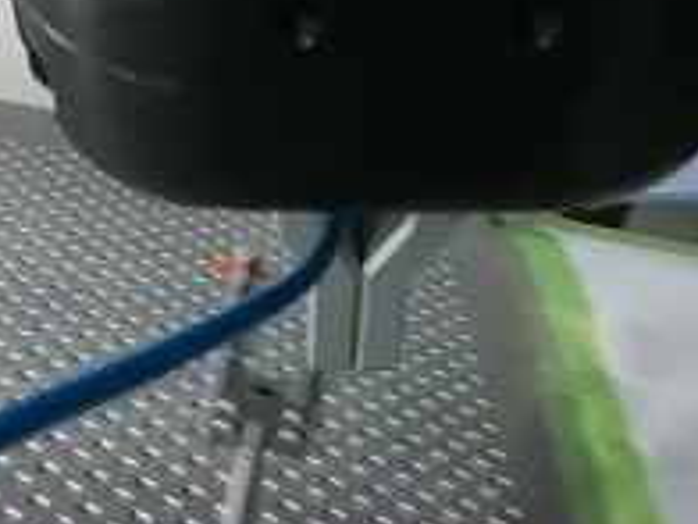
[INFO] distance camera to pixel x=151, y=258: 24 inches
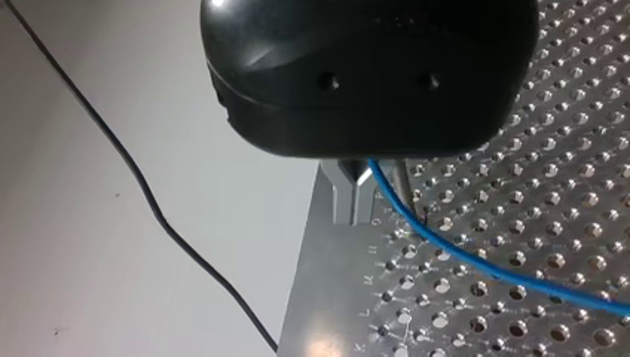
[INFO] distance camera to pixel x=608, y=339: 9 inches
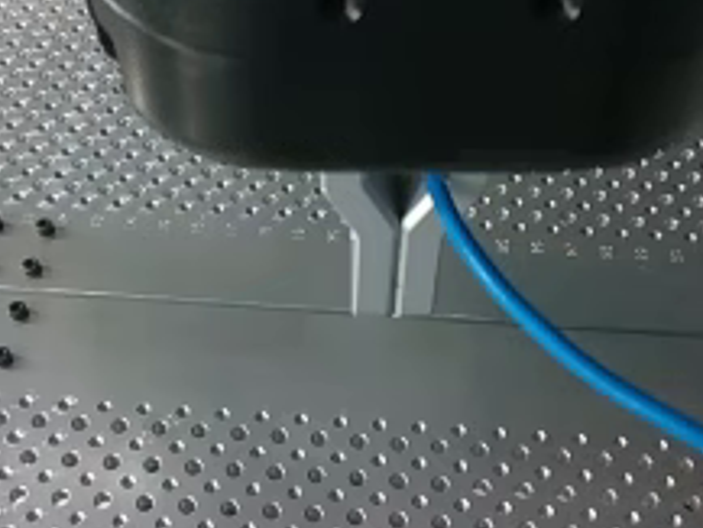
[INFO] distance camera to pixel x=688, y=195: 24 inches
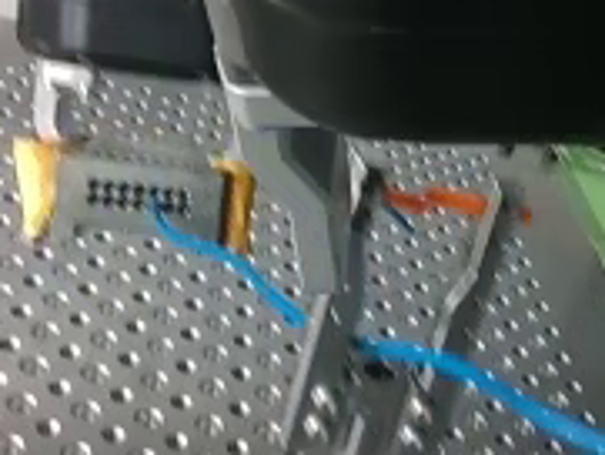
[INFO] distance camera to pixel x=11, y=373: 14 inches
